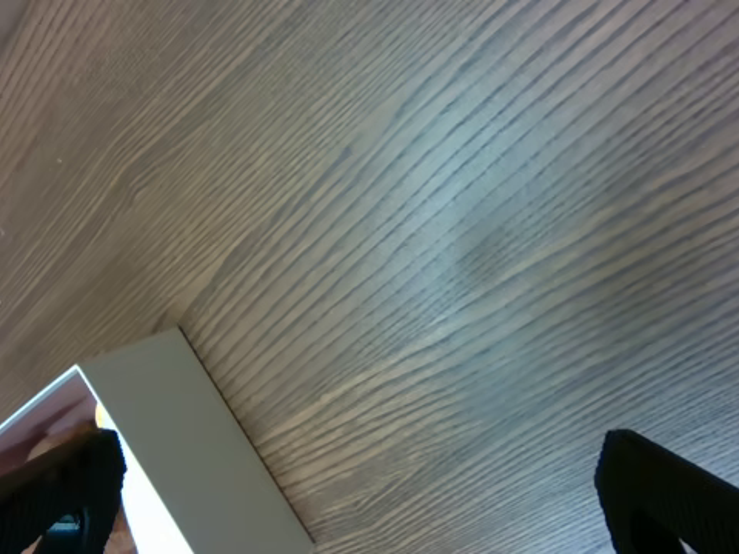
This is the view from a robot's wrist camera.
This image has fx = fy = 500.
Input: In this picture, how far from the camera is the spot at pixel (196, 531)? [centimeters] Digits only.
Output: 28.9
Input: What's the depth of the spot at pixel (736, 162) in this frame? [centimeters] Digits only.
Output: 25.2
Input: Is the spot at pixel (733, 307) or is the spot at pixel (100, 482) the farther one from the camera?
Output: spot at pixel (733, 307)
